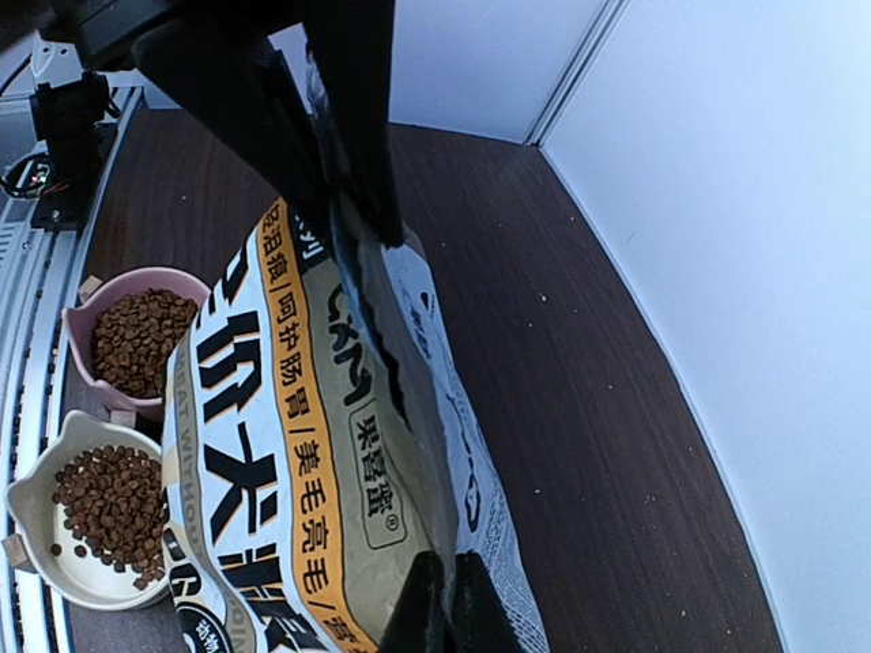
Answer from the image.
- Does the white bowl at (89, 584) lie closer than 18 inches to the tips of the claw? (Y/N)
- Y
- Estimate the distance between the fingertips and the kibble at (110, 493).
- 11.0 inches
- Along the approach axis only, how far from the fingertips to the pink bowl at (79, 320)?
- 7.6 inches
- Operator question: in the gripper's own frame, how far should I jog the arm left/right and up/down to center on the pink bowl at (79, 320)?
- 11.1 inches to the left, 0.9 inches down
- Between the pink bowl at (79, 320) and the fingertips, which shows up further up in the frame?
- the pink bowl at (79, 320)
